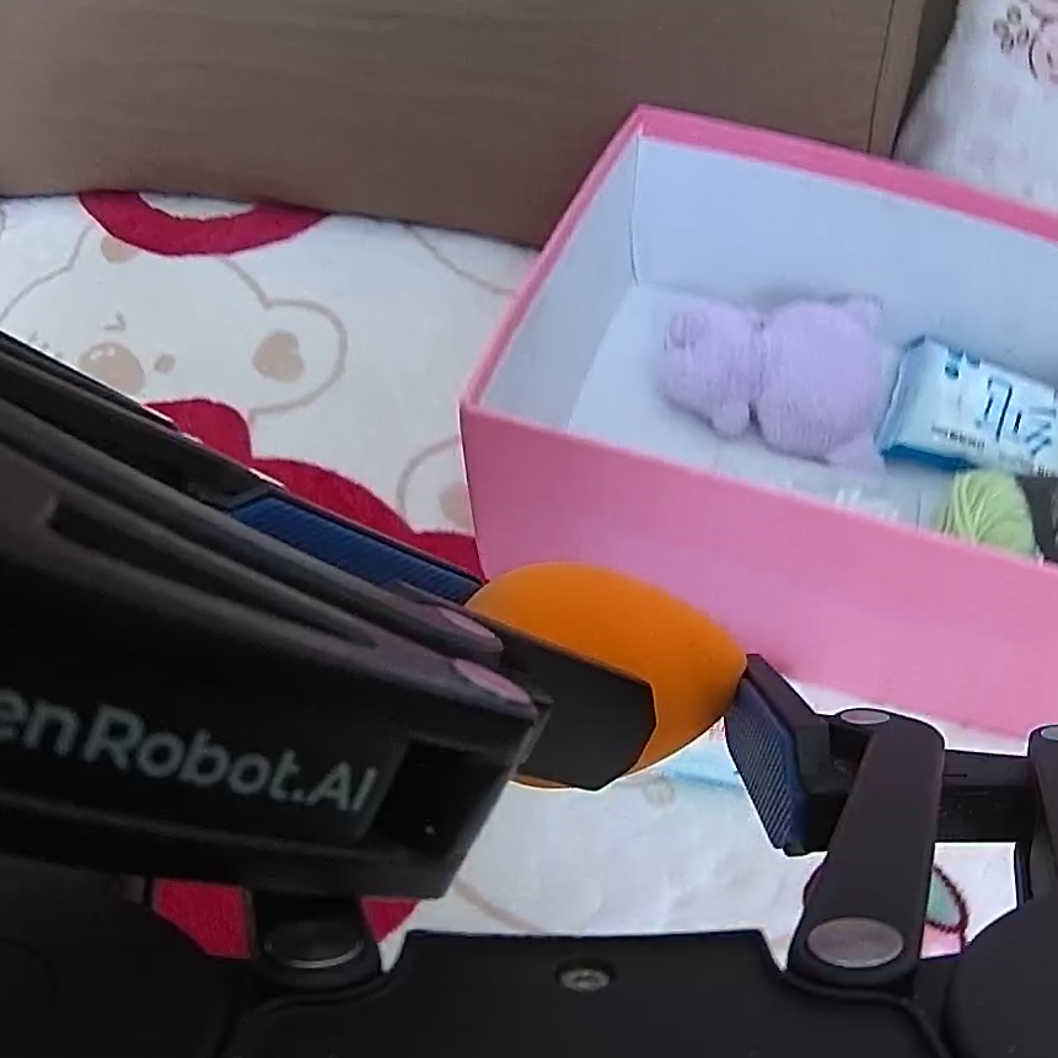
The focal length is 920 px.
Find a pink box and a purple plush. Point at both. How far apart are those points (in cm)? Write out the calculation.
Pink box: at (587, 467), depth ≈ 28.8 cm
Purple plush: at (806, 372), depth ≈ 39.7 cm
Offset across the image ≈ 10.7 cm
Depth offset = 39.7 - 28.8 = 10.9 cm
Distance = √(offset across the image² + depth offset²) = √(10.7² + 10.9²) = 15.3 cm
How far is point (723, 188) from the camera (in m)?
0.421
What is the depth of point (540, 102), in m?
0.425
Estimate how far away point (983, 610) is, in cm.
27.4
